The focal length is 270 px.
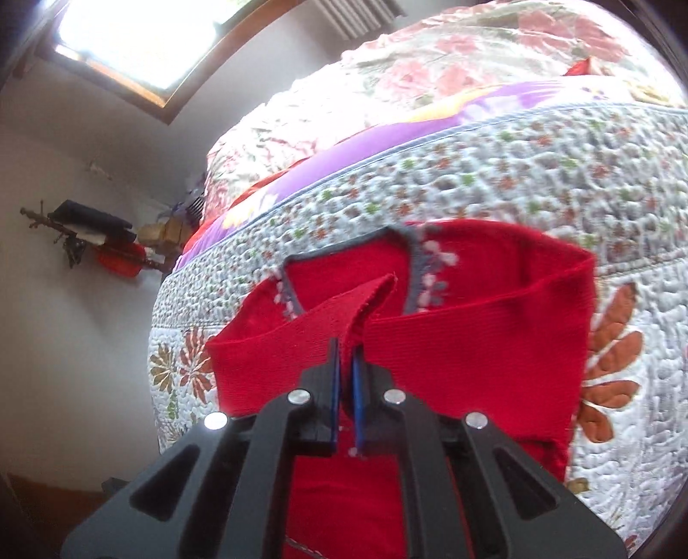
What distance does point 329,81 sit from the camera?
814 millimetres

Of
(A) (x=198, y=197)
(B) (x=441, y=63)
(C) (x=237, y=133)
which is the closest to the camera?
(B) (x=441, y=63)

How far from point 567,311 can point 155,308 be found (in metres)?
0.888

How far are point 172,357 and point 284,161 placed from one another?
70.0 centimetres

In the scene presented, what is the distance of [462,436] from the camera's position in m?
0.061

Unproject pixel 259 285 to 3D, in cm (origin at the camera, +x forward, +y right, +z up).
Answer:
(35.3, -11.7, -0.8)

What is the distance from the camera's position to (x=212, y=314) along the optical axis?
0.439 m

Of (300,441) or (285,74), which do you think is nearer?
(300,441)

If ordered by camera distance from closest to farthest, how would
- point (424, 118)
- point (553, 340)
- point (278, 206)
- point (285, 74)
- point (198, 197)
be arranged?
point (553, 340)
point (424, 118)
point (278, 206)
point (285, 74)
point (198, 197)

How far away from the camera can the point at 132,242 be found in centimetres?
157.3

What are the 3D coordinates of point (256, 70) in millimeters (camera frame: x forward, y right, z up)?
(1221, -560, 1326)

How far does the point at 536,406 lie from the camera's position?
15.6 cm

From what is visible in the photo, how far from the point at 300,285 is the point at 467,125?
0.249 metres

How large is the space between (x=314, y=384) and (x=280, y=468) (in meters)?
0.039

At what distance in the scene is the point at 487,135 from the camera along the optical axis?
7.23 inches

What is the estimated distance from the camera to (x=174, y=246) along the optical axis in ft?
6.891

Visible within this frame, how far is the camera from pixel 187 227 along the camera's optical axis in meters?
2.249

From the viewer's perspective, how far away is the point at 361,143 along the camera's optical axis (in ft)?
0.918

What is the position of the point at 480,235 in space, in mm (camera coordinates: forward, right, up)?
(191, 110, 35)

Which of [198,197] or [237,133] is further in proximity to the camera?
[198,197]

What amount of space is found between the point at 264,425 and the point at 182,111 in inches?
85.31

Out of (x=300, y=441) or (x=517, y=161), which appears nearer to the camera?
(x=300, y=441)
